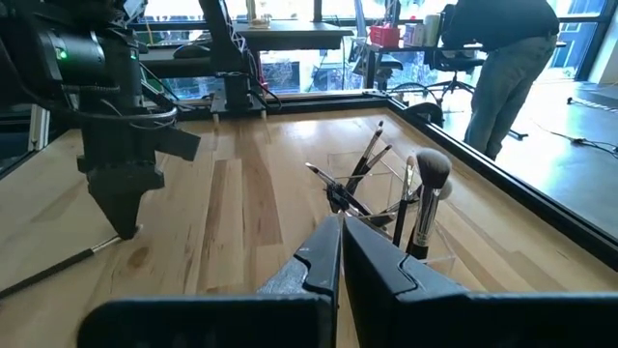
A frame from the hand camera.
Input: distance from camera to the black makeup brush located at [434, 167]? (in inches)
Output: 8.7
